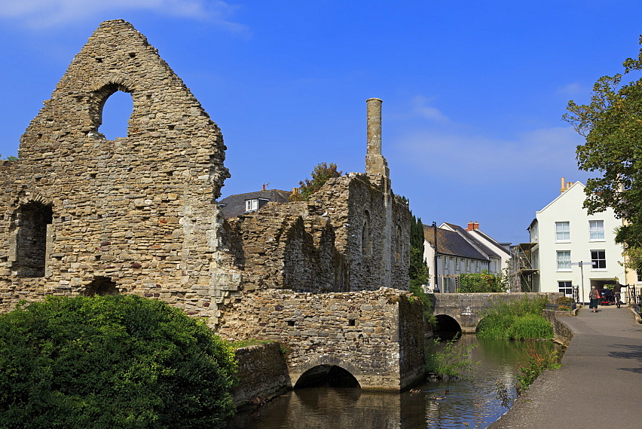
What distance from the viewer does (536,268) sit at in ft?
171

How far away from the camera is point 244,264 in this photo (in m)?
17.3

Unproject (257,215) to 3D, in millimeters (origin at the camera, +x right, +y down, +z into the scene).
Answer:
(-1833, 21, 18281)

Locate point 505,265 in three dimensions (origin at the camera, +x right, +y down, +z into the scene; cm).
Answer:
(2156, 597, 7320)

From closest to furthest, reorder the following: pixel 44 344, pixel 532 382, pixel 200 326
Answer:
1. pixel 44 344
2. pixel 200 326
3. pixel 532 382

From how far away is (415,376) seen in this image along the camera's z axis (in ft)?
49.1

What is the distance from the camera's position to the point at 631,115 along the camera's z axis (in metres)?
14.0

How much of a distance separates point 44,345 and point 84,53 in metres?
11.2

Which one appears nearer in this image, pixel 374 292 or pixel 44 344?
pixel 44 344

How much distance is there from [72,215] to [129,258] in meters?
2.03

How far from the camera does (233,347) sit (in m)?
12.2

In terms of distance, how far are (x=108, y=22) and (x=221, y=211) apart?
6039mm

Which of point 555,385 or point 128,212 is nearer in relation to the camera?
point 555,385

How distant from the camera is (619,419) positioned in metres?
8.52

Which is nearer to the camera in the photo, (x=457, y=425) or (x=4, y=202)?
(x=457, y=425)

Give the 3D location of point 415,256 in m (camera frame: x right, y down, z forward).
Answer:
(6.62, 2.95, 44.09)

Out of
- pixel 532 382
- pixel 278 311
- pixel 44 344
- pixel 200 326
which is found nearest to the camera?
pixel 44 344

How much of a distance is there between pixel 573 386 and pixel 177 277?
9.14 metres

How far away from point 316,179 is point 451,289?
16227 mm

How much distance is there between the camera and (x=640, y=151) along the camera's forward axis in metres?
12.2

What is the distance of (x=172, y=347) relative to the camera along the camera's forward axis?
8.76 meters

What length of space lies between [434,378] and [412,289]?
57.2 ft

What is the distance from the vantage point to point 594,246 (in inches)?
1796
